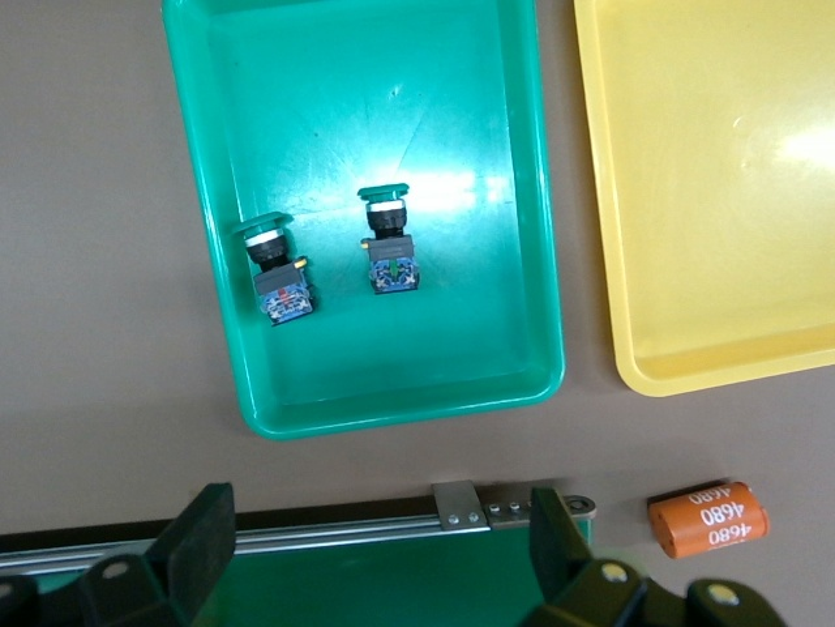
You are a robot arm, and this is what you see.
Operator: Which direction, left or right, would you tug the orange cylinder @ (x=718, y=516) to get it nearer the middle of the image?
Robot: Left.
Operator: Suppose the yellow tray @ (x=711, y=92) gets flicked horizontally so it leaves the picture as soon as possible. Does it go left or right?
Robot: Right.
